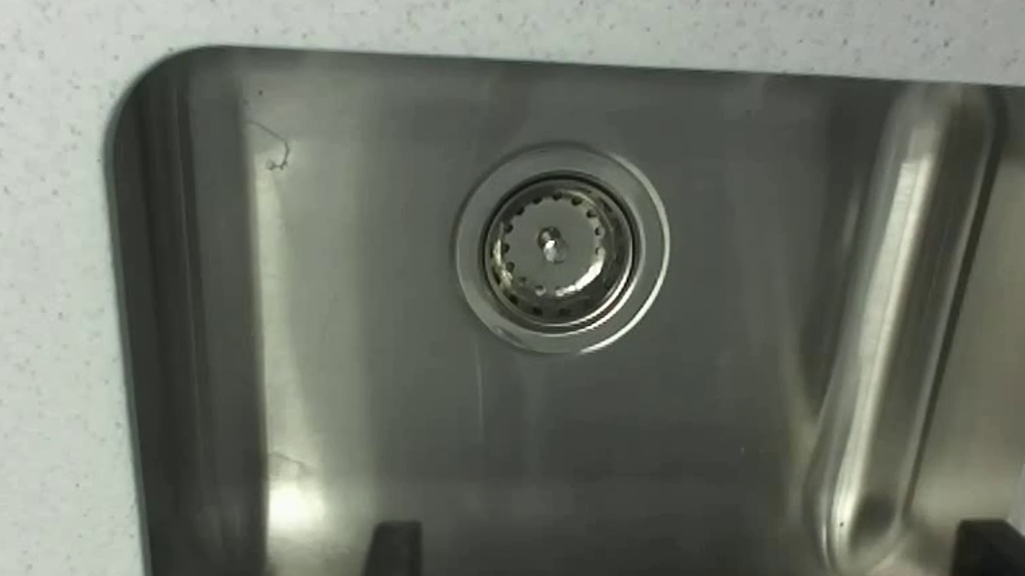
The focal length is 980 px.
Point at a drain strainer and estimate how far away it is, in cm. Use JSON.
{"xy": [563, 230], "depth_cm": 54.1}
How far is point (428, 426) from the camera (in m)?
0.568
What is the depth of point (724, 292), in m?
0.547
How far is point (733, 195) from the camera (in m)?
0.525
